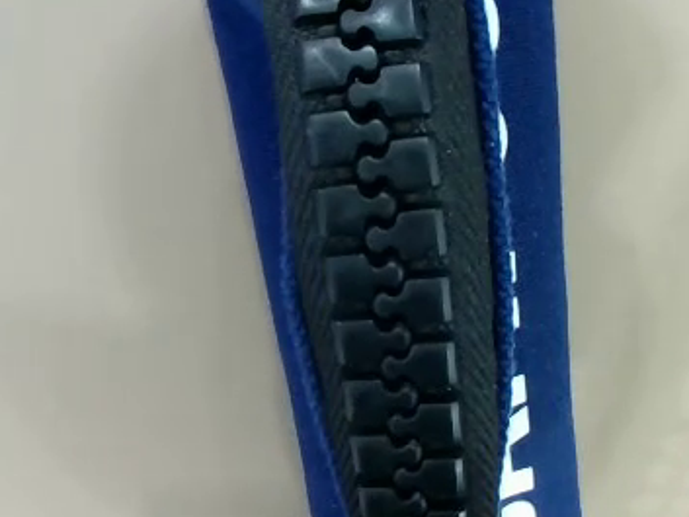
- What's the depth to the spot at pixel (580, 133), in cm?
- 17.0 cm
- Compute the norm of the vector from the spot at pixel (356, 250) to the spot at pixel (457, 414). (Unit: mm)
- 21 mm
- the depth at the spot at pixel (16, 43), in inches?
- 6.6 in
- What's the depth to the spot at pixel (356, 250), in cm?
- 7.1 cm
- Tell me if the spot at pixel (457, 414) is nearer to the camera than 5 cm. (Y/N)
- N
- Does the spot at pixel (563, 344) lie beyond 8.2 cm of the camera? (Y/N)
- Y
